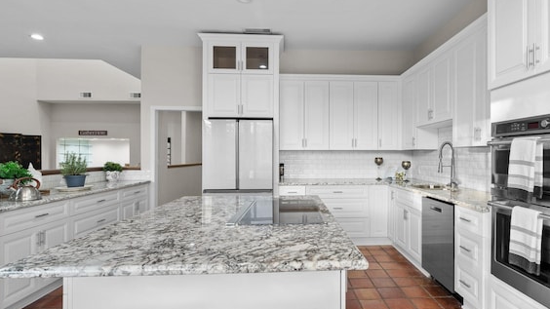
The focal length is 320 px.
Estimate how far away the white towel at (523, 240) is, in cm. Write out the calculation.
Opposite edges: (527, 207), (523, 270)
Physical size ≈ 33.9 cm
Size in pixels = √((527 − 523)² + (270 − 207)²) = 63 px
Depth = focal length × physical size ÷ size in pixels = 320 × 33.9 ÷ 63 = 172.2 cm
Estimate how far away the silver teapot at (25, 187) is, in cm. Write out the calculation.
Opposite edges: (9, 195), (41, 195)
Physical size ≈ 26.8 cm
Size in pixels = 41 − 9 = 32 px
Depth = focal length × physical size ÷ size in pixels = 320 × 26.8 ÷ 32 = 268.0 cm
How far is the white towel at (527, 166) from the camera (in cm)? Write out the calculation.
Opposite edges: (527, 137), (527, 201)
Physical size ≈ 35.2 cm
Size in pixels = 201 − 137 = 64 px
Depth = focal length × physical size ÷ size in pixels = 320 × 35.2 ÷ 64 = 176.0 cm
